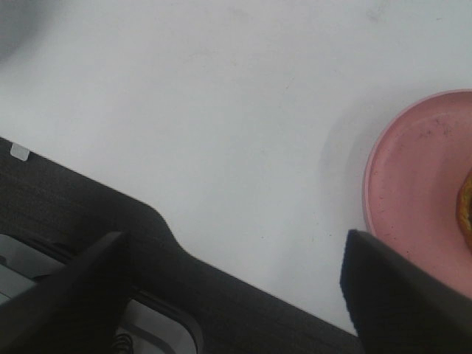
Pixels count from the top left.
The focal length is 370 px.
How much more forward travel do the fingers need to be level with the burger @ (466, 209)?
16.6 centimetres
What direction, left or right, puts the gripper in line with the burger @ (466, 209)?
Right
